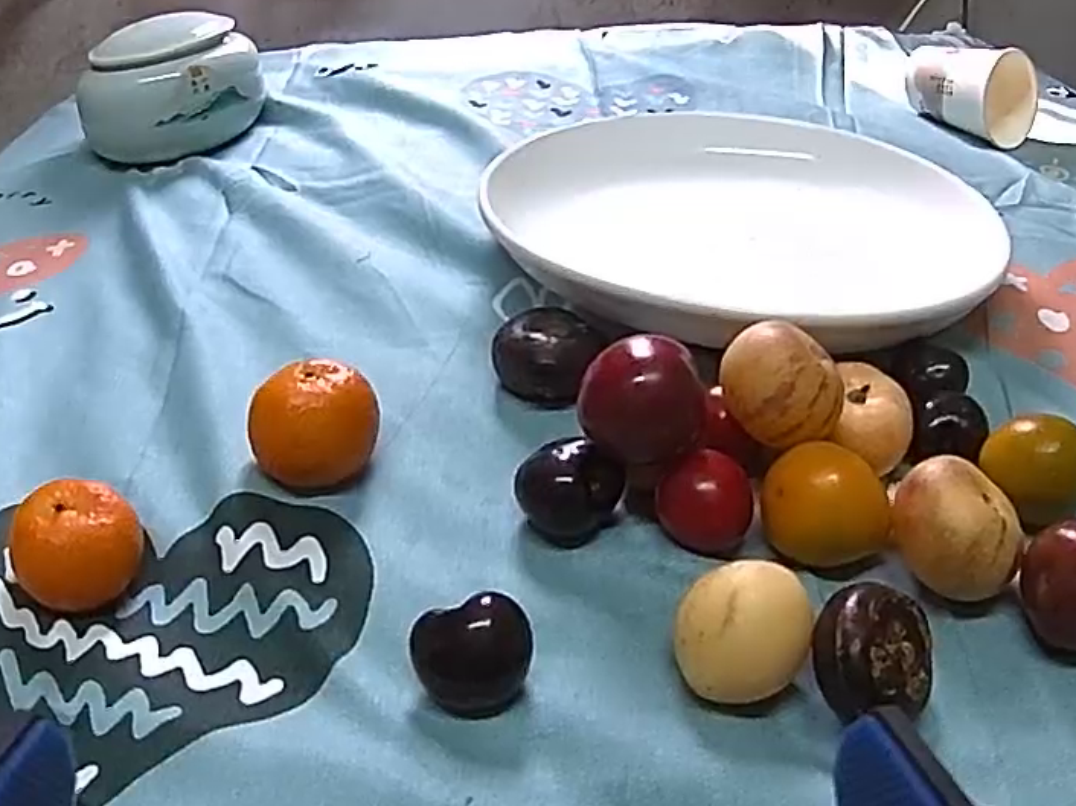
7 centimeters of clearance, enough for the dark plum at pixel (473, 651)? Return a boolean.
true
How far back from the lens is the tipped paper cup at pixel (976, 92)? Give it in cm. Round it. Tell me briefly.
Depth: 53 centimeters.
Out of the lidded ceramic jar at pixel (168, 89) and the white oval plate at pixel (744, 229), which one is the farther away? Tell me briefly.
The lidded ceramic jar is further away.
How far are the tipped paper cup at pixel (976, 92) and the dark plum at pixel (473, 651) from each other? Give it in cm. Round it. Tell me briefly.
It comes to 54 centimeters.
